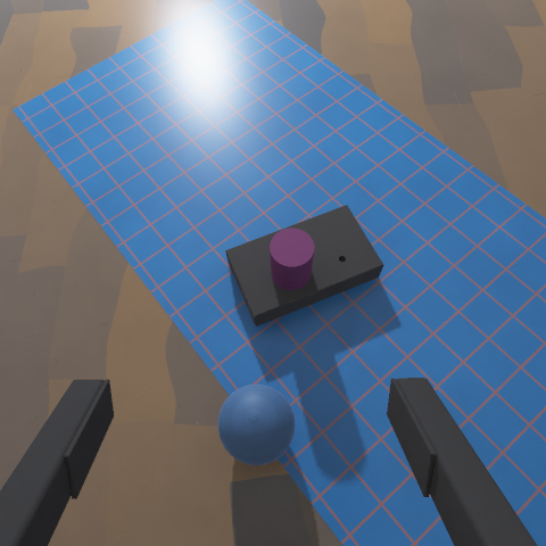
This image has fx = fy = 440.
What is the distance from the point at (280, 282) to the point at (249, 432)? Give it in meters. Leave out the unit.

0.094

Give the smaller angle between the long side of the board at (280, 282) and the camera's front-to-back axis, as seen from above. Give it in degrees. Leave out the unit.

70

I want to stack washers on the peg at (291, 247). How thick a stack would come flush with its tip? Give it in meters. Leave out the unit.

0.033

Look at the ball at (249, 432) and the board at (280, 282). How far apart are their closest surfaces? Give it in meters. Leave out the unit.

0.043

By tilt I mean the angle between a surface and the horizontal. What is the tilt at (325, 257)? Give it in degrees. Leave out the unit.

0

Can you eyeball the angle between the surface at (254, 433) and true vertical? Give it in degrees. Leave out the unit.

69

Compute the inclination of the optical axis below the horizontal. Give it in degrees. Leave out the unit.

64

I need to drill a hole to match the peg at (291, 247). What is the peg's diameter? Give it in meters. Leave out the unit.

0.026

